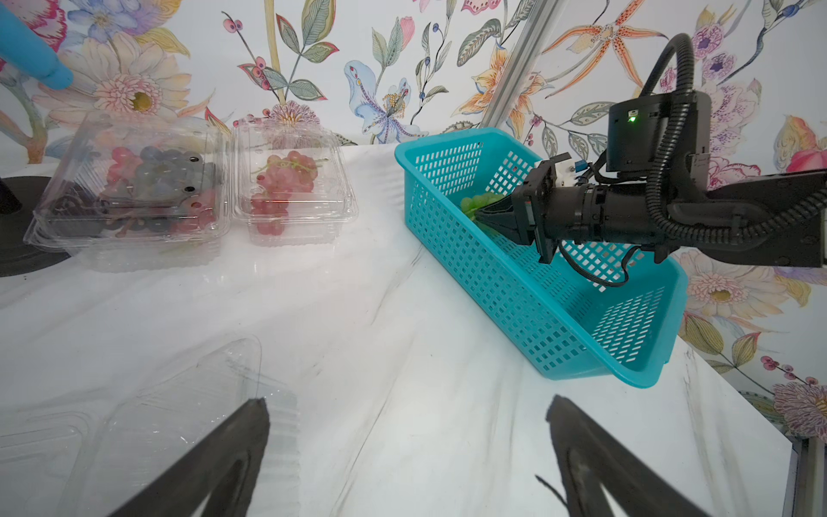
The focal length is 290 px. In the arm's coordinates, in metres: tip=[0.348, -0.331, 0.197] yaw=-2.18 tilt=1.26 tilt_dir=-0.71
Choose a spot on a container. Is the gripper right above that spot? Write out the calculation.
Container: pixel (133, 207)
Going straight down, the gripper lands at: (338, 496)
Error right in the picture ≈ -0.209 m
Error up in the picture ≈ 0.166 m
Picture right, in the arm's axes = (cos(yaw), sin(yaw)) = (cos(-2.18), sin(-2.18)) = (-0.572, -0.820)
Picture up, in the arm's axes = (-sin(yaw), cos(yaw)) = (0.820, -0.572)
Move = error right × picture right + error up × picture up = -0.209 × (-0.572, -0.820) + 0.166 × (0.820, -0.572) = (0.256, 0.076) m
New position = tip + move = (0.348, -0.331) + (0.256, 0.076) = (0.604, -0.255) m
Length of the move = √(0.256² + 0.076²) = 0.267 m
Lined up (within 0.02 m)? 0.267 ≥ 0.02, so no
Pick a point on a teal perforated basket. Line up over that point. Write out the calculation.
Teal perforated basket: pixel (552, 304)
Going straight down, the gripper lands at: (338, 496)
Error right in the picture ≈ 0.161 m
Error up in the picture ≈ 0.124 m
Picture right, in the arm's axes = (cos(yaw), sin(yaw)) = (cos(-2.18), sin(-2.18)) = (-0.572, -0.820)
Picture up, in the arm's axes = (-sin(yaw), cos(yaw)) = (0.820, -0.572)
Move = error right × picture right + error up × picture up = 0.161 × (-0.572, -0.820) + 0.124 × (0.820, -0.572) = (0.010, -0.203) m
New position = tip + move = (0.348, -0.331) + (0.010, -0.203) = (0.358, -0.534) m
Length of the move = √(0.010² + (-0.203)²) = 0.203 m
Lined up before moving (within 0.02 m)? 0.203 ≥ 0.02, so no
